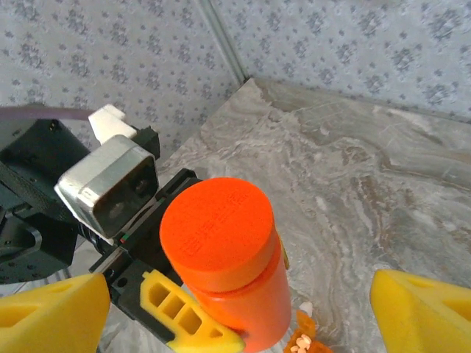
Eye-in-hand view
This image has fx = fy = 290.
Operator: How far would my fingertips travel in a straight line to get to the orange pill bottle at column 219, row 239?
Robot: approx. 2.5 centimetres
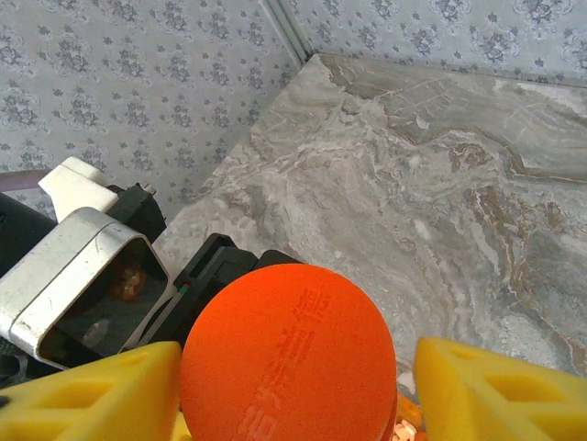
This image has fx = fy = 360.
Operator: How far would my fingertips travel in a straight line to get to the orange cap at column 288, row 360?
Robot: approx. 1.4 centimetres
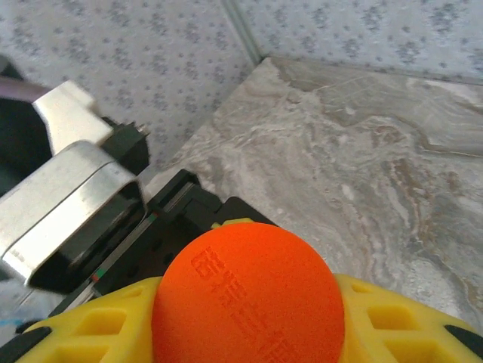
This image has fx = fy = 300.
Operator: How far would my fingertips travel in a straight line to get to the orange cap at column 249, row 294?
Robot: approx. 1.9 centimetres
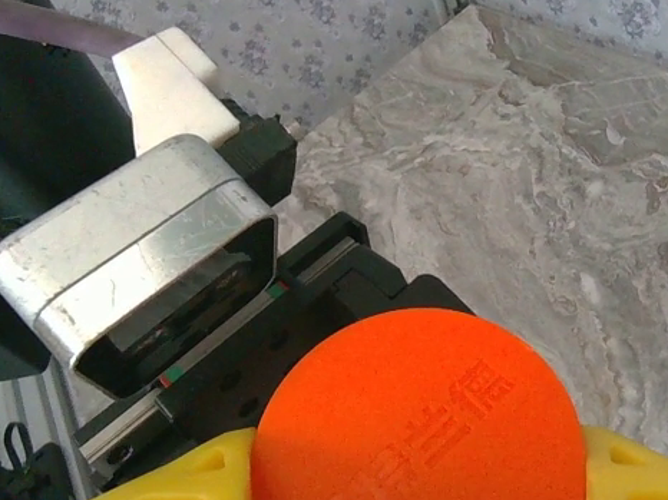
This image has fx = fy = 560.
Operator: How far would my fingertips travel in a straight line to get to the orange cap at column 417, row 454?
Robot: approx. 1.8 centimetres
